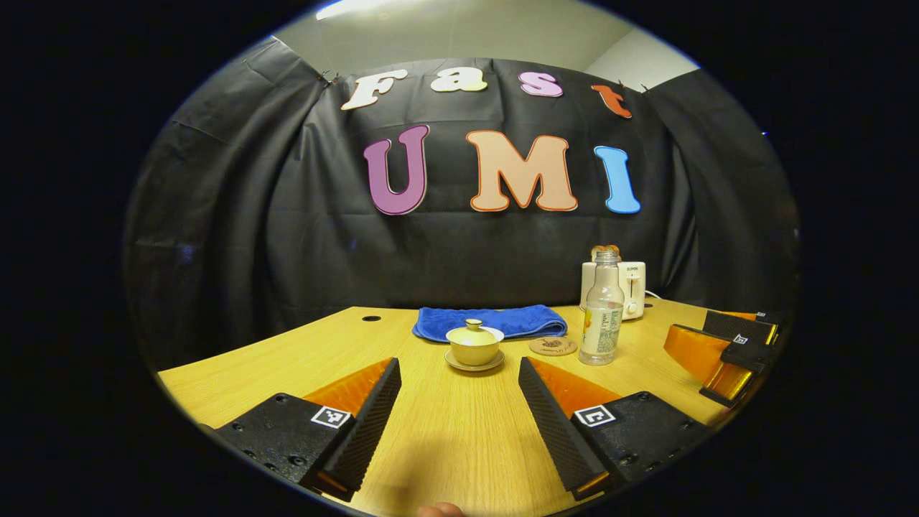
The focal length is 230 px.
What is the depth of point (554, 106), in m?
0.64
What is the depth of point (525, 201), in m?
0.65
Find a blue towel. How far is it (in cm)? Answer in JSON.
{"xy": [528, 322], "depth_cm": 46.6}
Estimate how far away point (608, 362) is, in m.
0.26
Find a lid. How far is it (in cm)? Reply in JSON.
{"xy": [470, 336], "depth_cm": 29.5}
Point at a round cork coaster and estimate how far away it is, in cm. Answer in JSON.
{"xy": [550, 345], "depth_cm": 36.5}
